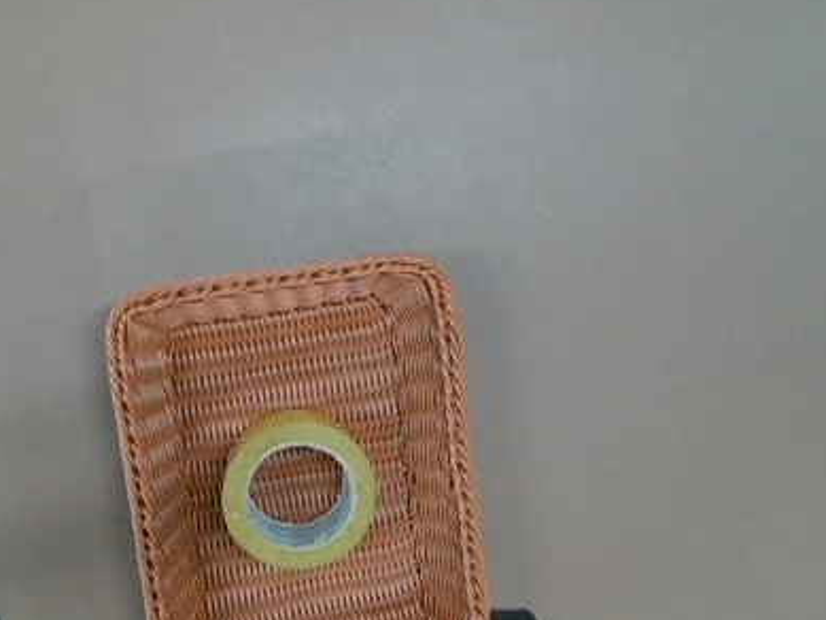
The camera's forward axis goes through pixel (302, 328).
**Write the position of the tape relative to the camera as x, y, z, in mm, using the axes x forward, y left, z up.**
(602, 9, -160)

